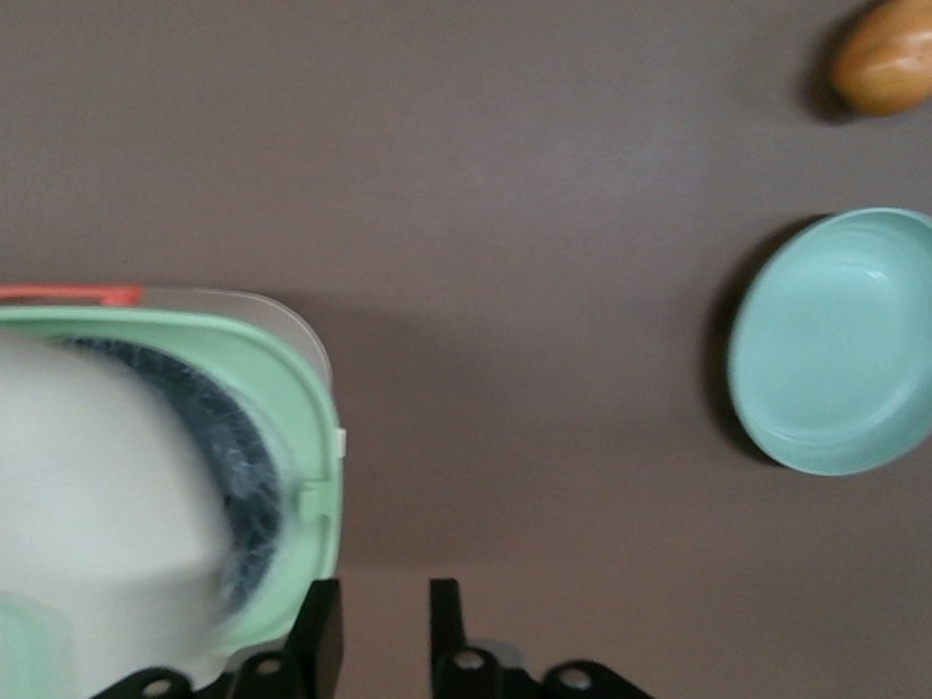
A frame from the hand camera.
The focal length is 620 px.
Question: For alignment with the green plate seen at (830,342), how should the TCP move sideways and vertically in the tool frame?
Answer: 311 millimeters to the right; 45 millimeters up

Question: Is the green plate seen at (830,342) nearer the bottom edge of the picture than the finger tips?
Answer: no

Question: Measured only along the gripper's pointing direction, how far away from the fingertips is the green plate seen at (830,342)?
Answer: 314 millimeters

